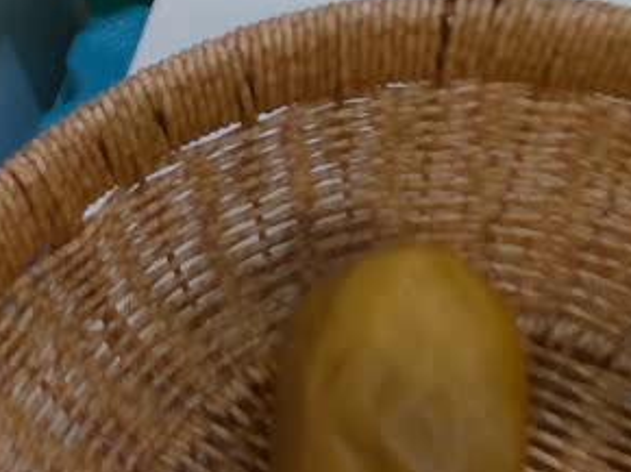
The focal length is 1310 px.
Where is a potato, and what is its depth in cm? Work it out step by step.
Location: (399, 449)
Opposite edges: (272, 454), (524, 460)
Span in the image = sqrt((524 - 272)**2 + (460 - 454)**2) = 252 px
Real span ~ 5.3 cm
Distance = focal length * real span / span in the image = 1310 * 5.3 / 252 = 27.6 cm
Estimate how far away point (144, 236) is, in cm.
31.5
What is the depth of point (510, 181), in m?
0.327
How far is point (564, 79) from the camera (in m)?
0.302
